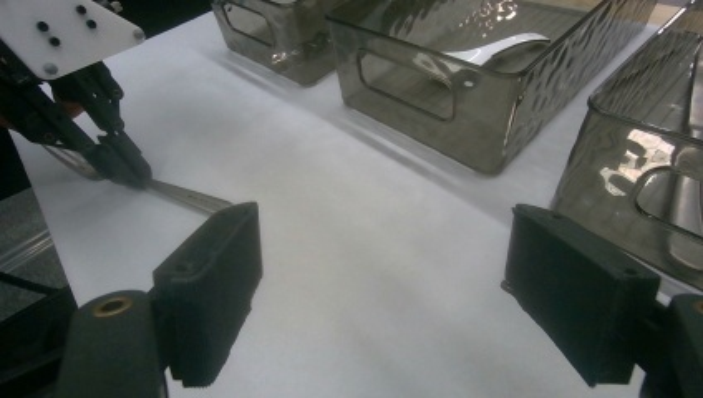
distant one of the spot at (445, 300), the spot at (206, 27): The spot at (206, 27)
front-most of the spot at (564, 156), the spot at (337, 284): The spot at (337, 284)
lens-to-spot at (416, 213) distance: 22.9 cm
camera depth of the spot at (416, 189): 24.2 cm
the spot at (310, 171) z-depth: 26.7 cm
